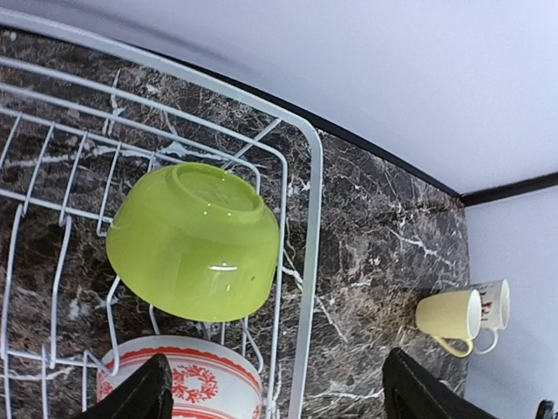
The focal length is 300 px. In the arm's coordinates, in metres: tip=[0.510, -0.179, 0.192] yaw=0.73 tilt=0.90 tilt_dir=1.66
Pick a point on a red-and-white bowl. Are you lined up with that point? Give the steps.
Red-and-white bowl: at (215, 384)
Where the gripper would land if lowered straight down: (194, 337)
Gap right in the picture ≈ 0.006 m
Gap up in the picture ≈ -0.024 m
Picture right, in the arm's axes = (cos(yaw), sin(yaw)) = (cos(0.73), sin(0.73)) = (0.745, 0.667)
Picture up, in the arm's axes = (-sin(yaw), cos(yaw)) = (-0.667, 0.745)
Move = gap right × picture right + gap up × picture up = 0.006 × (0.745, 0.667) + (-0.024) × (-0.667, 0.745) = (0.020, -0.014) m
Goal = tip + move = (0.510, -0.179) + (0.020, -0.014) = (0.530, -0.193) m
Length of the move = √(0.020² + (-0.014)²) = 0.024 m
Lined up (within 0.02 m)? 0.024 ≥ 0.02, so no
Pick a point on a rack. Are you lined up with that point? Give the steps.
Rack: at (155, 157)
Where the gripper would land if lowered straight down: (194, 337)
Gap right in the picture ≈ -0.009 m
Gap up in the picture ≈ 0.141 m
Picture right, in the arm's axes = (cos(yaw), sin(yaw)) = (cos(0.73), sin(0.73)) = (0.745, 0.667)
Picture up, in the arm's axes = (-sin(yaw), cos(yaw)) = (-0.667, 0.745)
Move = gap right × picture right + gap up × picture up = -0.009 × (0.745, 0.667) + 0.141 × (-0.667, 0.745) = (-0.101, 0.099) m
Goal = tip + move = (0.510, -0.179) + (-0.101, 0.099) = (0.409, -0.080) m
Length of the move = √((-0.101)² + 0.099²) = 0.141 m
Lined up (within 0.02 m)? 0.141 ≥ 0.02, so no
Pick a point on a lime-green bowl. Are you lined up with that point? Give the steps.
Lime-green bowl: at (193, 239)
Where the gripper would land if lowered straight down: (194, 337)
Gap right in the picture ≈ -0.011 m
Gap up in the picture ≈ 0.052 m
Picture right, in the arm's axes = (cos(yaw), sin(yaw)) = (cos(0.73), sin(0.73)) = (0.745, 0.667)
Picture up, in the arm's axes = (-sin(yaw), cos(yaw)) = (-0.667, 0.745)
Move = gap right × picture right + gap up × picture up = -0.011 × (0.745, 0.667) + 0.052 × (-0.667, 0.745) = (-0.043, 0.031) m
Goal = tip + move = (0.510, -0.179) + (-0.043, 0.031) = (0.467, -0.148) m
Length of the move = √((-0.043)² + 0.031²) = 0.053 m
Lined up (within 0.02 m)? 0.053 ≥ 0.02, so no
